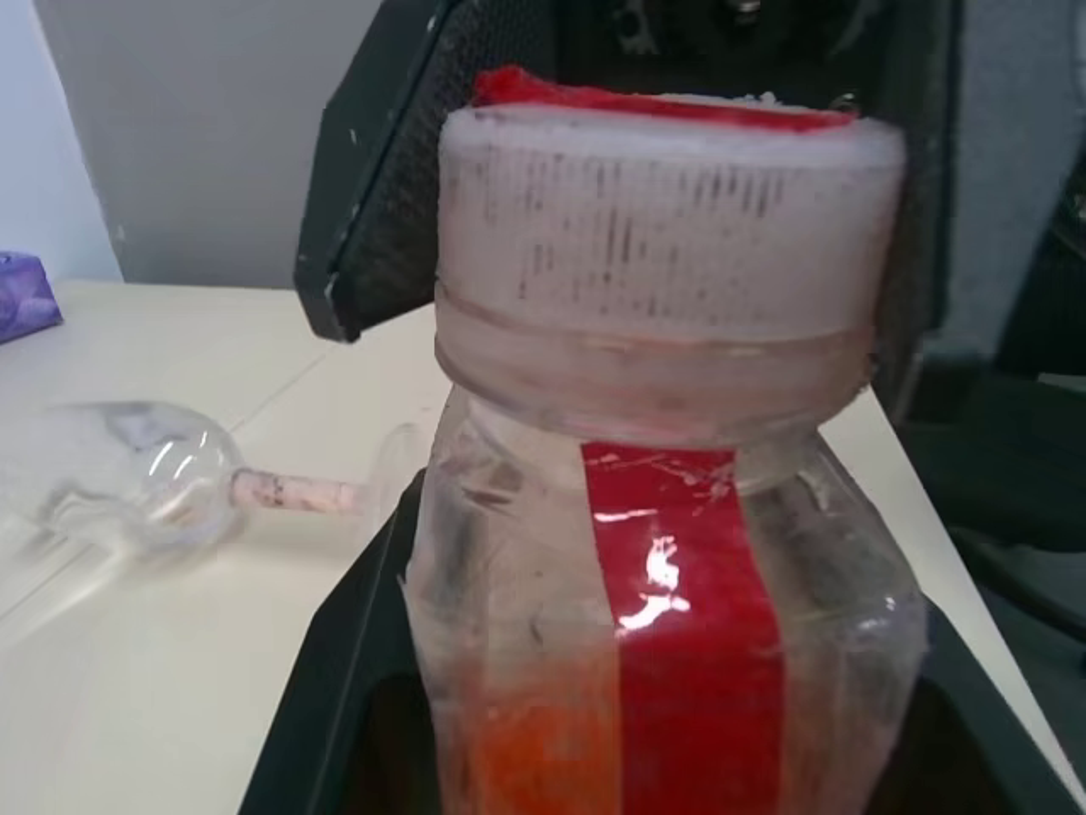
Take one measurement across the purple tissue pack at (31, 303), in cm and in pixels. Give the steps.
Physical span ~ 6.8 cm
Endpoints: (31, 255), (31, 331)
Apparent span = 331 - 255 = 76 px
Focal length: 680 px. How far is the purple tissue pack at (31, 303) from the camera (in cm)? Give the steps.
Distance = focal length * physical span / apparent span = 680 * 6.8 / 76 = 60.8 cm
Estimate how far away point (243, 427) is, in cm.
41.4
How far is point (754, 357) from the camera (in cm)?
5.2
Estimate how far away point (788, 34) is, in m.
0.083
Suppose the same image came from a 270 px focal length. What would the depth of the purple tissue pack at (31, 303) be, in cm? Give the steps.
Distance = focal length * physical span / apparent span = 270 * 6.8 / 76 = 24.2 cm
